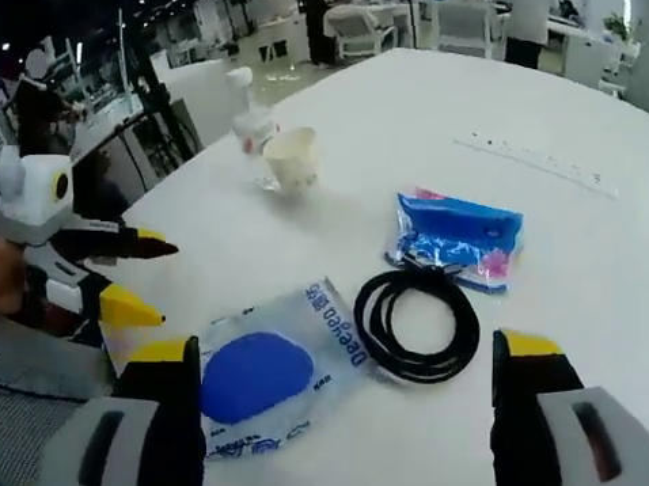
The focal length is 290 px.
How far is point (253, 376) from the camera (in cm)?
20.9
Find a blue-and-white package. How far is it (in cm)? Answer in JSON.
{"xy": [443, 231], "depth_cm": 27.4}
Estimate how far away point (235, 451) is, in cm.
16.1
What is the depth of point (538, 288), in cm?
22.8
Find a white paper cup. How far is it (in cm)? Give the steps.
Location: (289, 154)
Opposite edges: (267, 163), (316, 159)
Span in pixels = √((316 − 267)² + (163 − 159)²) = 49 px
True span ≈ 5.7 cm
Distance from the camera = focal length × true span ÷ span in pixels = 290 × 5.7 ÷ 49 = 33.7 cm
